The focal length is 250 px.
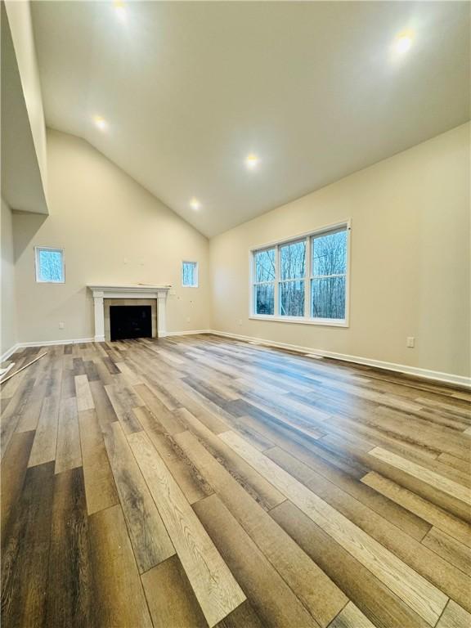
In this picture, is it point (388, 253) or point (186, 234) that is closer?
point (388, 253)

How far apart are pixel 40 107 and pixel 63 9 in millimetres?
1527

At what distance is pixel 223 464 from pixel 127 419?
0.95 metres

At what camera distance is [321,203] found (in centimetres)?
420

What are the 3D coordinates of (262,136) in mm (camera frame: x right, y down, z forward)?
(391, -2614, 3676)

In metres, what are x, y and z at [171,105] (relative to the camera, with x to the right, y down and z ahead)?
(-0.97, -3.13, 3.76)

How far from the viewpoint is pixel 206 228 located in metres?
6.86

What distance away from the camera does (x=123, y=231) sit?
611cm

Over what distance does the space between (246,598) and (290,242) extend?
488 cm

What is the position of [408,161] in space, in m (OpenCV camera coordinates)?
(2.17, -1.92, 3.14)

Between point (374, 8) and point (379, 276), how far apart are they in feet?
8.51

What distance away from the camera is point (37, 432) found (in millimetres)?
1774

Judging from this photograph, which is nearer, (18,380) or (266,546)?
(266,546)

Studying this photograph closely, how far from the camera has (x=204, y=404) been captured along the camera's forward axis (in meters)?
2.24

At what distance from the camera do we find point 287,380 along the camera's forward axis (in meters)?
2.90

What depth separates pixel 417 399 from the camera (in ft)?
7.73

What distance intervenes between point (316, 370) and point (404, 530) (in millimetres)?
2370

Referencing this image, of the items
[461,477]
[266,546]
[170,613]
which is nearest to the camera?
[170,613]

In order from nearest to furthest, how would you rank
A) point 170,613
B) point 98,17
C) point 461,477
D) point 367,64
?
1. point 170,613
2. point 461,477
3. point 367,64
4. point 98,17

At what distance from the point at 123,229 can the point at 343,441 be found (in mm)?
6337

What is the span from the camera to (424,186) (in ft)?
9.87

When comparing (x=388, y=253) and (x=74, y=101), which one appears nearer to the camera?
(x=388, y=253)

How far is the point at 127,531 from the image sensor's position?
3.29ft
